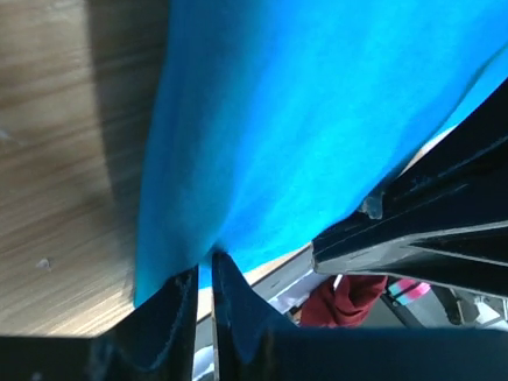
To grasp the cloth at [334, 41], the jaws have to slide right.
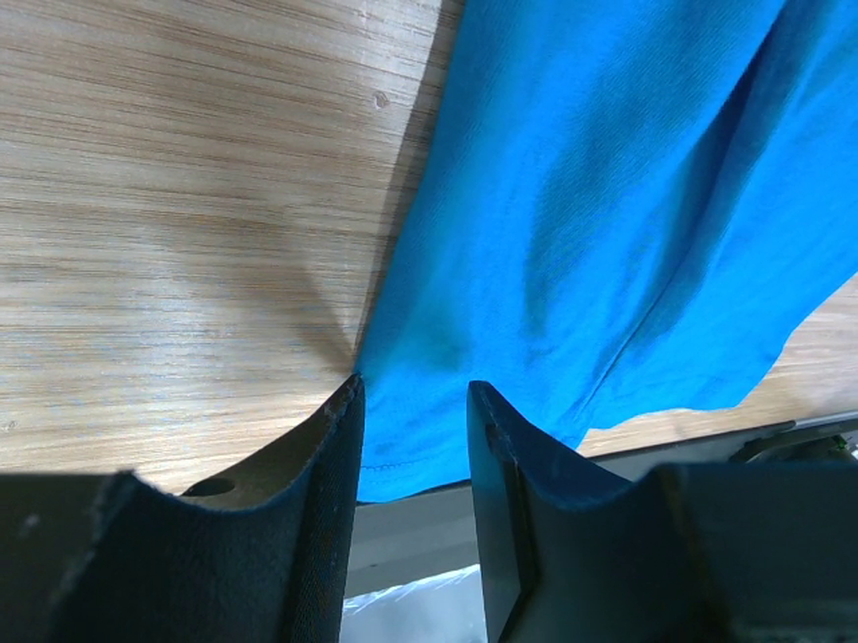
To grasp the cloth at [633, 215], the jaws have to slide right.
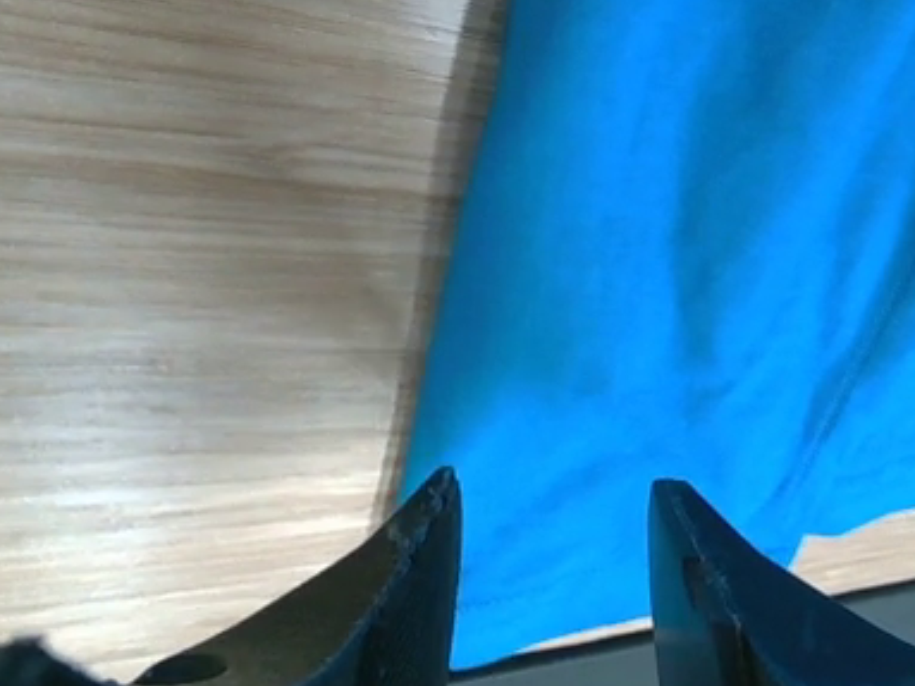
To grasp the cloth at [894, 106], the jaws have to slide right.
